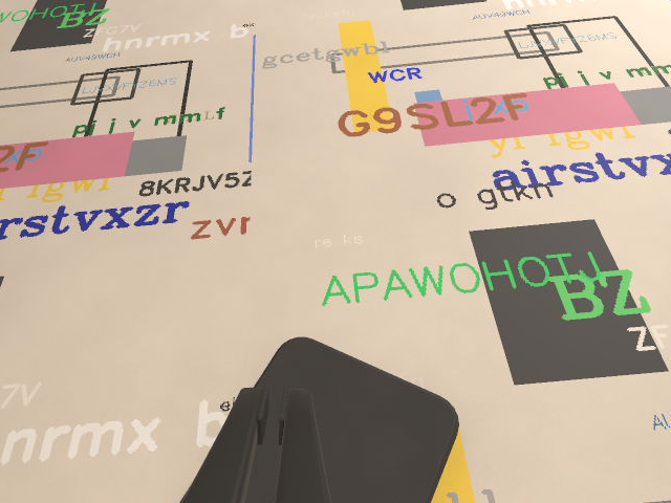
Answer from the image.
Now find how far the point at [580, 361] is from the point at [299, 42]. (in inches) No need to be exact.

10 in

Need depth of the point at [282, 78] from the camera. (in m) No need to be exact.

0.33 m

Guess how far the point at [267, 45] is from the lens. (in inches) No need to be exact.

14 in

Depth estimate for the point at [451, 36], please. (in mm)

349 mm

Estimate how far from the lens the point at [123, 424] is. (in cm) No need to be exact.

20 cm

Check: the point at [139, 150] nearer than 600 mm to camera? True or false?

true

